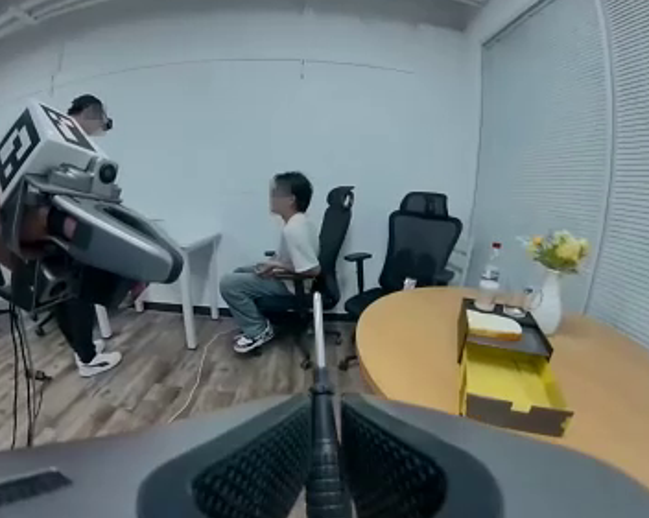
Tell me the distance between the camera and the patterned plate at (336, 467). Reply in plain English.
No patterned plate in view, so I can't say.
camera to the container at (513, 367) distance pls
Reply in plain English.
Maybe 1.8 ft.
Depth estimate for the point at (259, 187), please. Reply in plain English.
Roughly 6.9 ft from the viewpoint.
